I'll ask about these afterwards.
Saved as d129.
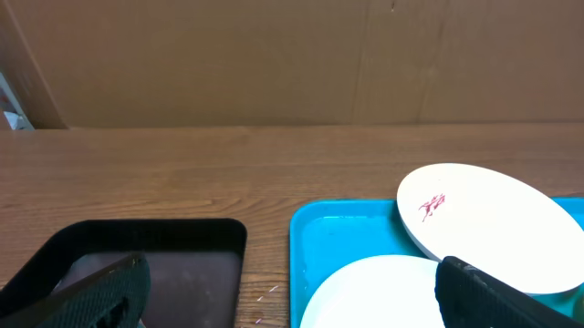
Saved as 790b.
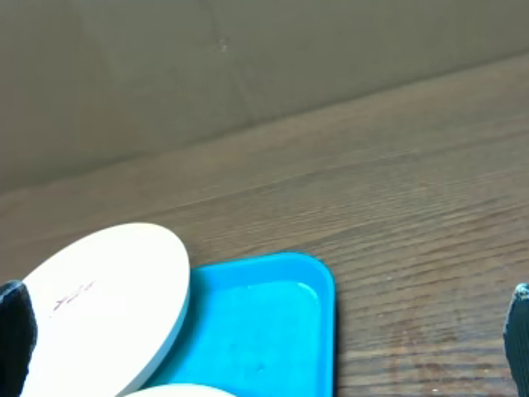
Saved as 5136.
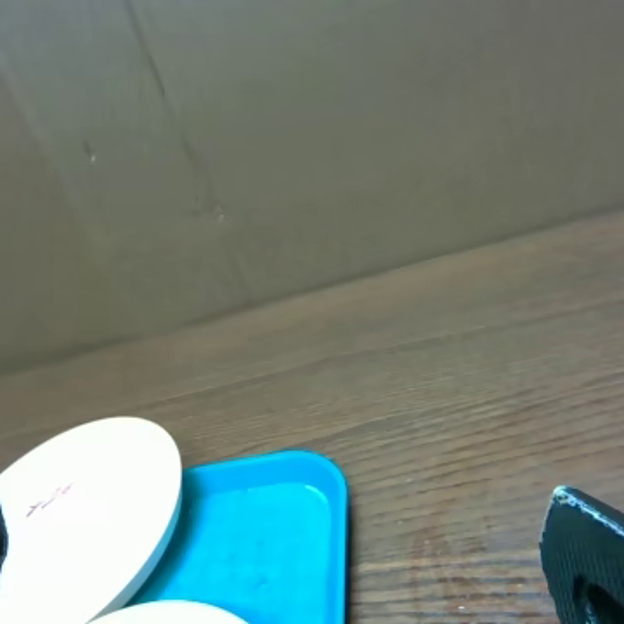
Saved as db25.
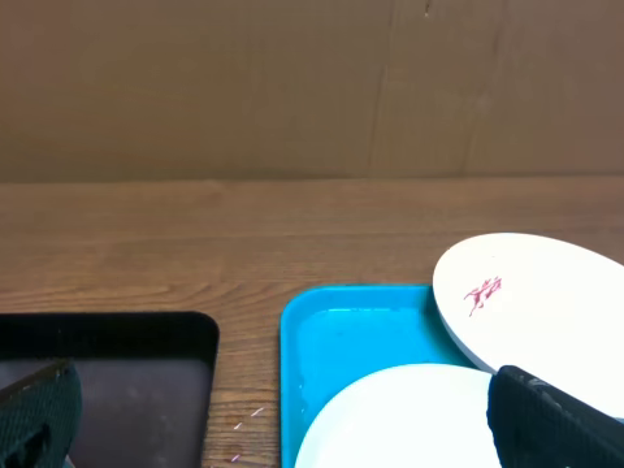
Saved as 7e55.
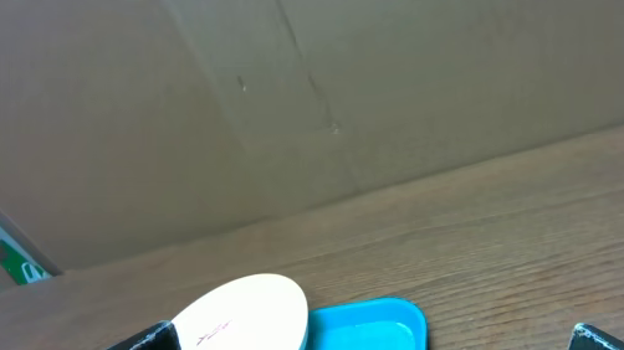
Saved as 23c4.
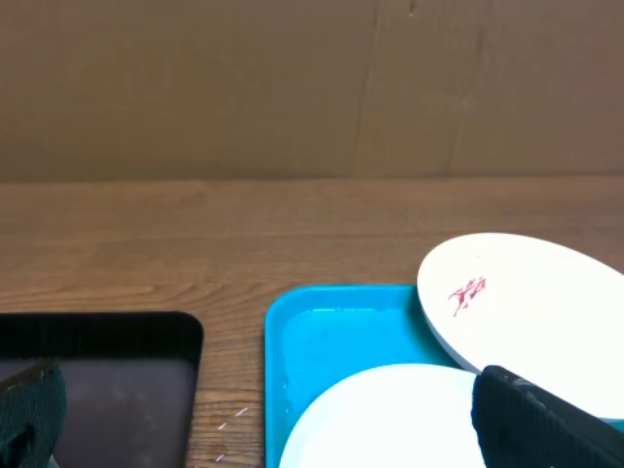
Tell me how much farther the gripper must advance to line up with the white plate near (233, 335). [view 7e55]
24.3 cm
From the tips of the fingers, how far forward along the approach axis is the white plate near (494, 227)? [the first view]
20.2 cm
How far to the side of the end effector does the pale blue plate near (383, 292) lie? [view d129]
8.2 cm to the right
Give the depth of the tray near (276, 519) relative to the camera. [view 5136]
34.9 cm
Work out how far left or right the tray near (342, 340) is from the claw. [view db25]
4.6 cm to the right
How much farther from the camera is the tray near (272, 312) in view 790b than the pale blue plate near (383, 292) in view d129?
8.3 cm
